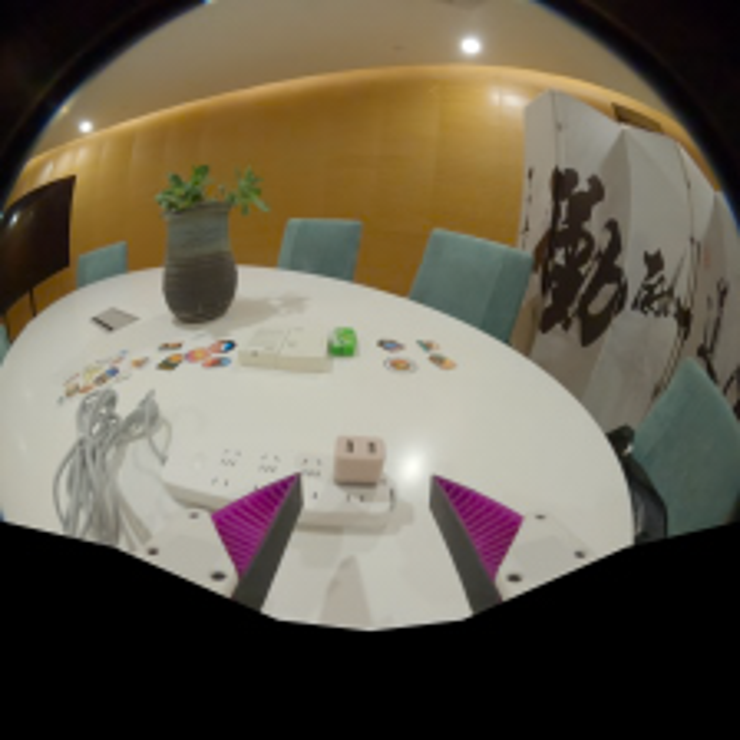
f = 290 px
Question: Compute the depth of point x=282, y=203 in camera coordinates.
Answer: around 98.4in

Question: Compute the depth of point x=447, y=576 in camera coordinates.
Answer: around 7.6in

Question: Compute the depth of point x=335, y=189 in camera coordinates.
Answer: around 93.3in

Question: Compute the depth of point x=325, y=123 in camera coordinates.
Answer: around 80.4in

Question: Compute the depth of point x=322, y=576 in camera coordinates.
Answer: around 7.4in

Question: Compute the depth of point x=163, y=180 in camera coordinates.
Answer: around 79.2in

